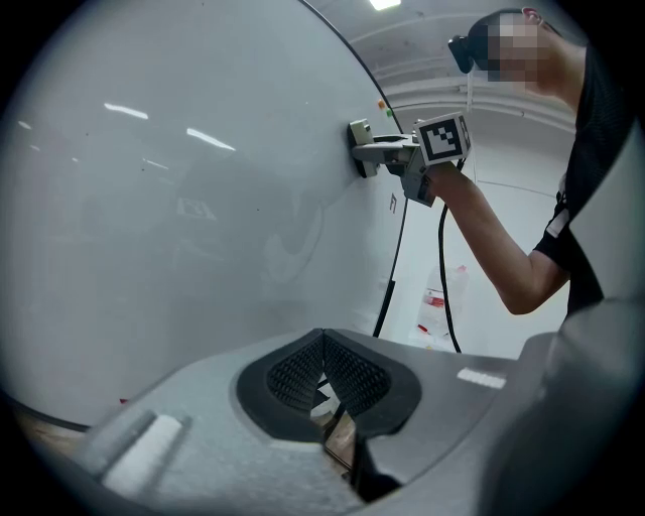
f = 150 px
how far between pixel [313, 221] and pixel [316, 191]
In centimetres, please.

4.6 centimetres or so.

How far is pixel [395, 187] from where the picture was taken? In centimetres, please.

46.3 centimetres from the camera.

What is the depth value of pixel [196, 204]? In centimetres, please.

About 12.0 centimetres from the camera.

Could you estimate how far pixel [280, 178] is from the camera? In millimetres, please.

The camera is 180 millimetres from pixel [280, 178].

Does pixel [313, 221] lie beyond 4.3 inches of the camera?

yes

